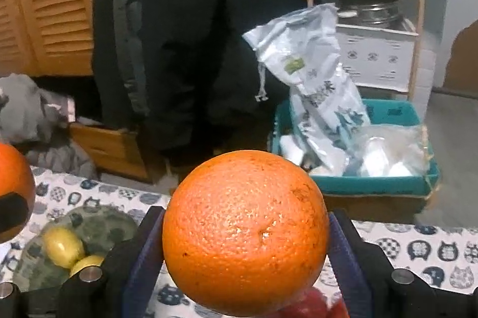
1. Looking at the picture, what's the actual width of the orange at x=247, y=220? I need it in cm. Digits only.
5.5
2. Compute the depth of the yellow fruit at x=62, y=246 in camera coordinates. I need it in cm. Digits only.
41.3
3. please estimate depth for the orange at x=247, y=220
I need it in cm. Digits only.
9.3
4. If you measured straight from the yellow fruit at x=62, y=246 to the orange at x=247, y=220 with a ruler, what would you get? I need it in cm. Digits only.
45.6
